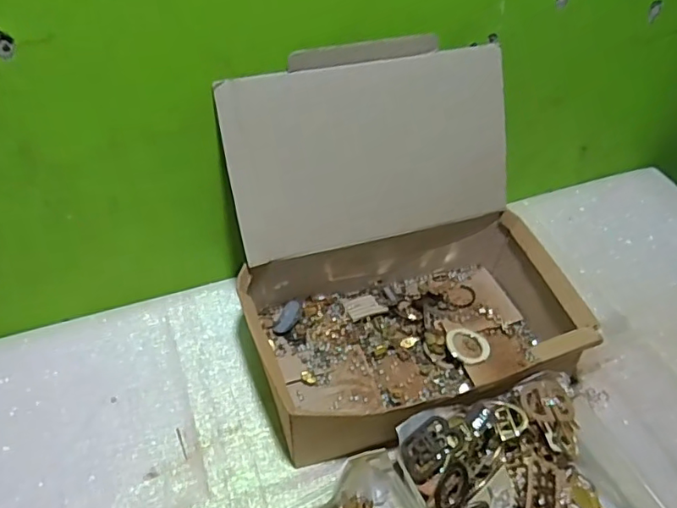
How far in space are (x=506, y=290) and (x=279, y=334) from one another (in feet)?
0.951

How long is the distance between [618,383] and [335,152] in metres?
0.407

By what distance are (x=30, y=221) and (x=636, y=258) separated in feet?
2.433

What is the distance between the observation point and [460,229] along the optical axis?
2.209 feet

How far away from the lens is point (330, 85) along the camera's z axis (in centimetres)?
57.1

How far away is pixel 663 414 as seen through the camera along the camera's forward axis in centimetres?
59.7

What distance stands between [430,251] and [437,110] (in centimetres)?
17.4

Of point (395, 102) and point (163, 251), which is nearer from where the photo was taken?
point (395, 102)

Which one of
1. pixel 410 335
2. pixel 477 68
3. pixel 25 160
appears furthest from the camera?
pixel 410 335

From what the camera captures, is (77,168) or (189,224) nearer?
(77,168)

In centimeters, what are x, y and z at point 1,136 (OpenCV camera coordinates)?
(-29.9, -10.4, 50.1)

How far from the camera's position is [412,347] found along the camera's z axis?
2.118 ft

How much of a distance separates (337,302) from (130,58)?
1.143 ft

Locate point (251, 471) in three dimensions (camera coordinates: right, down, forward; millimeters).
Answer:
(-86, 216, 557)

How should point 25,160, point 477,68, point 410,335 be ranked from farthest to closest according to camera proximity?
point 410,335, point 477,68, point 25,160

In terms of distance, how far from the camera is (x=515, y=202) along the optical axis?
0.822 m

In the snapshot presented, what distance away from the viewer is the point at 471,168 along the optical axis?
0.640 m

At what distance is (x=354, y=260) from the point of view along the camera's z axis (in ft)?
2.185

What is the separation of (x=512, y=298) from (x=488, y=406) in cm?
21.9

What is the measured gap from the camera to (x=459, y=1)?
604 millimetres

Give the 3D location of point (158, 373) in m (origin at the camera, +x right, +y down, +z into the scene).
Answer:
(-0.201, 0.134, 0.628)

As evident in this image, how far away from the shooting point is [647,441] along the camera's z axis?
0.577 meters
